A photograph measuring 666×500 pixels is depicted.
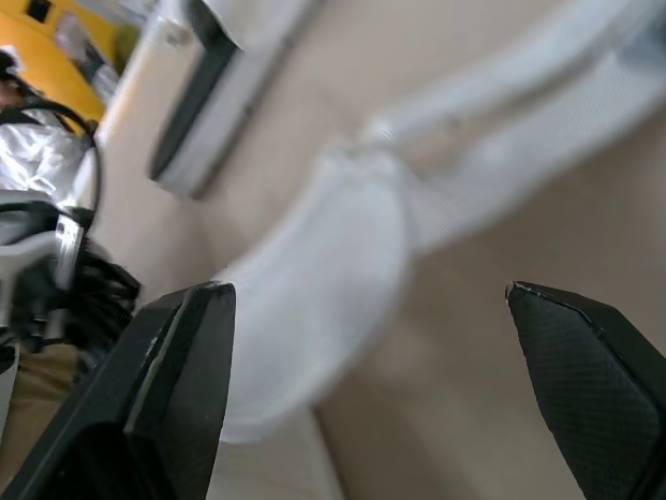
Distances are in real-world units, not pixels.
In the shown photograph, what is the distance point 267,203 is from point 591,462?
0.610 feet

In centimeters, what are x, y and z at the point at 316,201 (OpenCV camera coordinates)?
(-0.7, -2.0, 17.0)

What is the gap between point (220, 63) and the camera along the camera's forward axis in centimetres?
27.3

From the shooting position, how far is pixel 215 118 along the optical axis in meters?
0.283

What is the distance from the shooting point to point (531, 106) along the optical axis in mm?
127

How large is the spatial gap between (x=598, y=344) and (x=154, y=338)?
0.234 feet

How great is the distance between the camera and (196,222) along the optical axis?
0.941 feet

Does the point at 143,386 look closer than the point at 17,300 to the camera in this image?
Yes

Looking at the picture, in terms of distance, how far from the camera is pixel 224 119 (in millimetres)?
286

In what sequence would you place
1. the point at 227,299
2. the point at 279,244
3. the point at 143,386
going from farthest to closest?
the point at 279,244, the point at 227,299, the point at 143,386

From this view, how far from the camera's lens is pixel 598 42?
11.7 cm

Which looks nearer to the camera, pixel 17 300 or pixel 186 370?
pixel 186 370

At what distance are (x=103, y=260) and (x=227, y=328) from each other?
19.2 centimetres

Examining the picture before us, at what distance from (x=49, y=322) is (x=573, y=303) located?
242 millimetres

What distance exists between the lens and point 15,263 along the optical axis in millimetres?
218

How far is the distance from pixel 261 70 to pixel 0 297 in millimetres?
203

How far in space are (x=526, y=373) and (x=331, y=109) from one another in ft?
0.519

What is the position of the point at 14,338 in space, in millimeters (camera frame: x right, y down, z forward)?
(-165, 46, 214)

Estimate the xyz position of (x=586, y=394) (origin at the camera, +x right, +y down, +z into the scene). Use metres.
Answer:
(0.044, 0.025, 0.071)

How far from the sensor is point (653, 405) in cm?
5.7

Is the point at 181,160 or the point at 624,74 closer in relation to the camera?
the point at 624,74

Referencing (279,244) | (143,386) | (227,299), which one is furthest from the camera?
(279,244)

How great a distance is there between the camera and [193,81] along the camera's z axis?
0.301 metres
